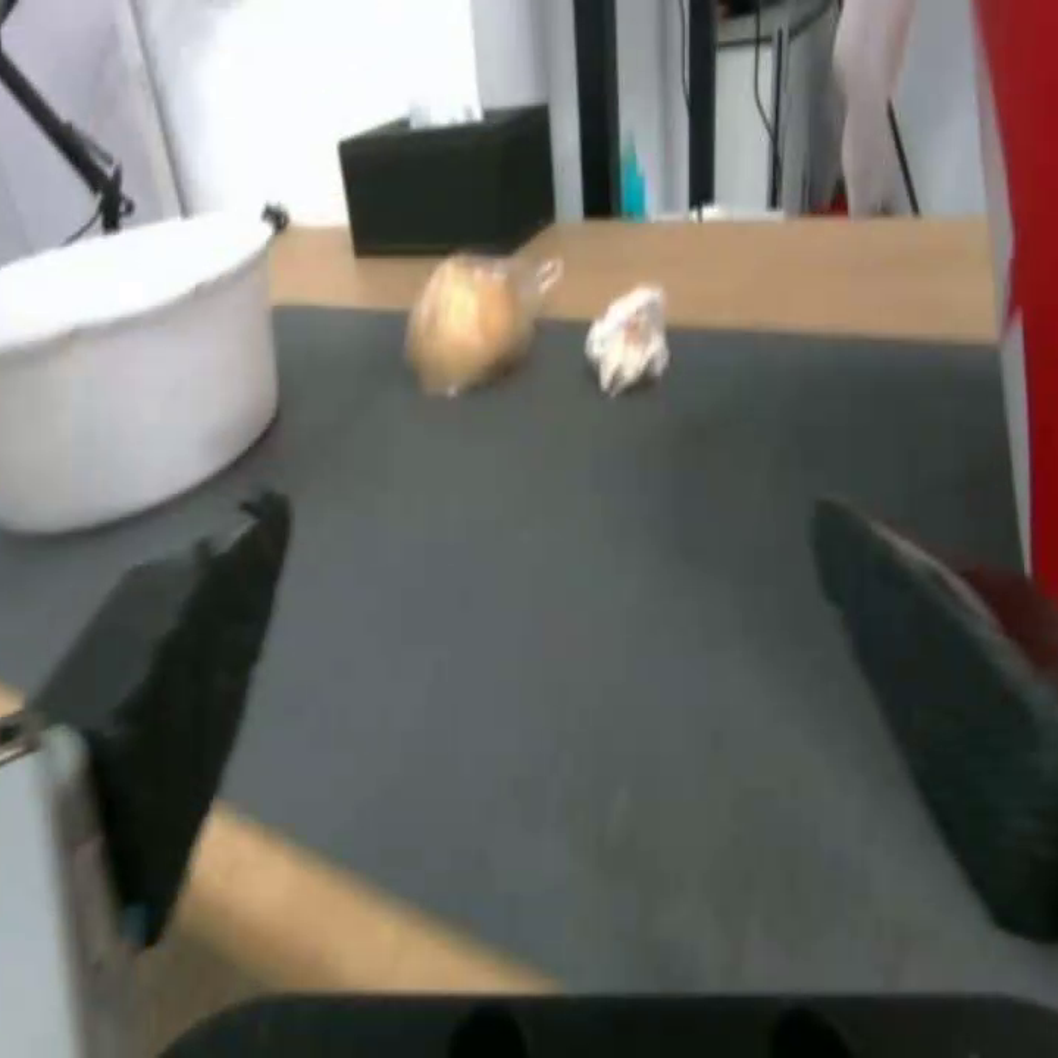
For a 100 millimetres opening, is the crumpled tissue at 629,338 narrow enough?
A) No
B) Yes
B
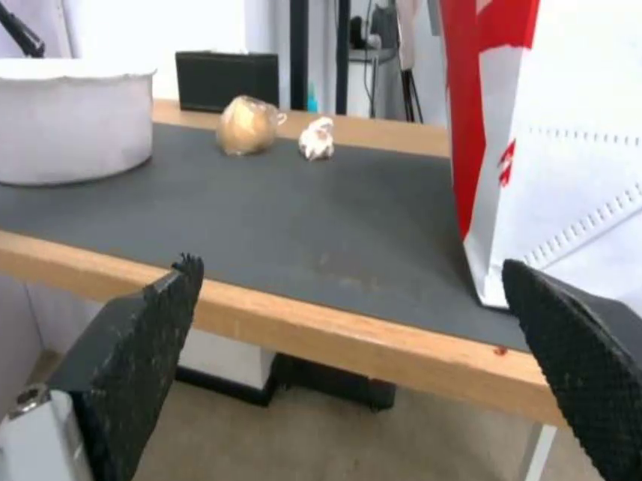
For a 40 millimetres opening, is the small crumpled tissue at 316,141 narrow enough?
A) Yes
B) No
B
